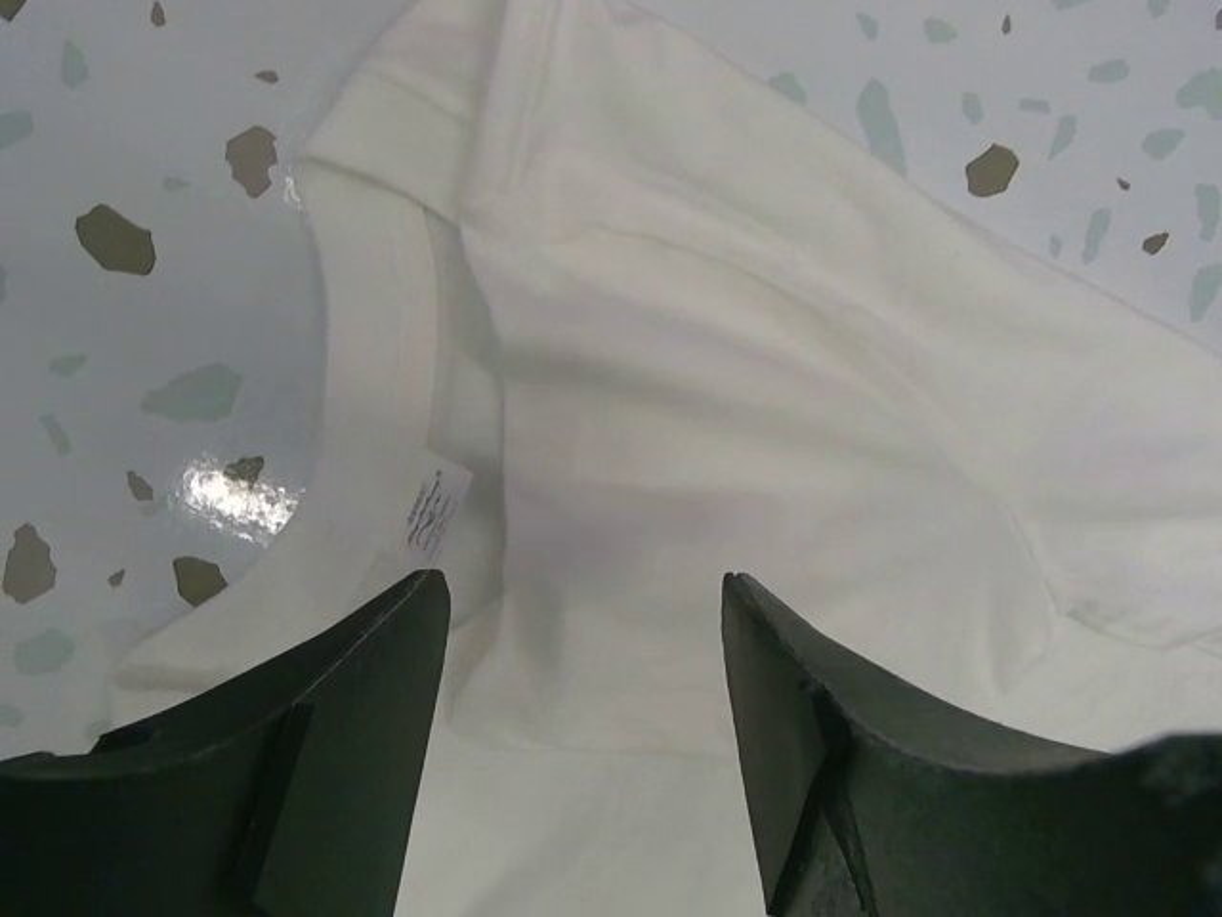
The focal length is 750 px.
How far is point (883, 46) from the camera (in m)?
0.21
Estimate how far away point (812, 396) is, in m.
0.23
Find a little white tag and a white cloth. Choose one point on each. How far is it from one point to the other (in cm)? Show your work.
Little white tag: at (443, 478), depth: about 20.9 cm
White cloth: at (770, 371), depth: about 22.4 cm
Offset across the image: about 10.0 cm
Depth offset = 22.4 - 20.9 = 1.5 cm
Total distance = sqrt(offset across the image^2 + depth offset^2) = sqrt(10.0^2 + 1.5^2) = 10.1 cm
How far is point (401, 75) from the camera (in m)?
0.19
